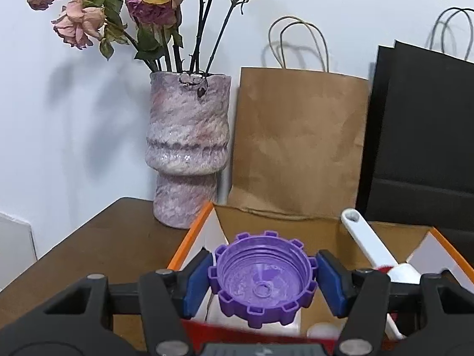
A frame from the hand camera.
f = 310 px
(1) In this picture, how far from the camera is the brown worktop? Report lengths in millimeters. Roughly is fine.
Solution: 423 millimetres.
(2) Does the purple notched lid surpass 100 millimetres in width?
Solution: No.
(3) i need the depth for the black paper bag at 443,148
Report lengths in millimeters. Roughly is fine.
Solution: 411 millimetres.
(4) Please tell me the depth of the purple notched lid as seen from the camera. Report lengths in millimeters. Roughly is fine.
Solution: 143 millimetres.
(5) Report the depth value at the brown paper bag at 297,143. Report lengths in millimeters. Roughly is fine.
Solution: 476 millimetres.
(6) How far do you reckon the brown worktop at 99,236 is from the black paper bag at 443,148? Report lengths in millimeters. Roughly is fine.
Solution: 534 millimetres.
